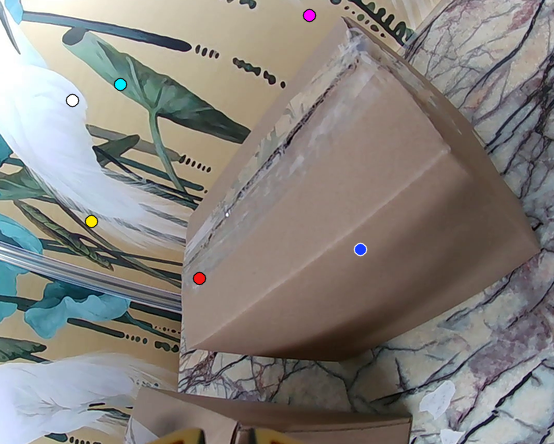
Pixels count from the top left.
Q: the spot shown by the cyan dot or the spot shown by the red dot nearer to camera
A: the spot shown by the red dot
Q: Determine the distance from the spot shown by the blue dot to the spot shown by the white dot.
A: 47.2 centimeters
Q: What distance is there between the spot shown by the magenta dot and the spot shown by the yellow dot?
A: 54.6 centimeters
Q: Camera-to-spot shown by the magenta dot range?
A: 37.6 centimeters
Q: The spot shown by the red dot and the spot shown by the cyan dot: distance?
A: 33.0 centimeters
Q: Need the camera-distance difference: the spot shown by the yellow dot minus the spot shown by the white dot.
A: 20.1 centimeters
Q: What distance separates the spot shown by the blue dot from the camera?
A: 15.2 centimeters
